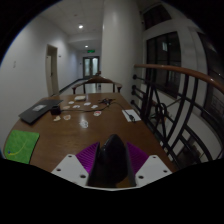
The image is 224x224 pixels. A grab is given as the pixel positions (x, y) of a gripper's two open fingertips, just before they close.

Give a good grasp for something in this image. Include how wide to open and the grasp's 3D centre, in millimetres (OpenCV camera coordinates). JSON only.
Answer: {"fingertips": [[125, 119], [136, 116]], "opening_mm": 57, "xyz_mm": [80, 27, 362]}

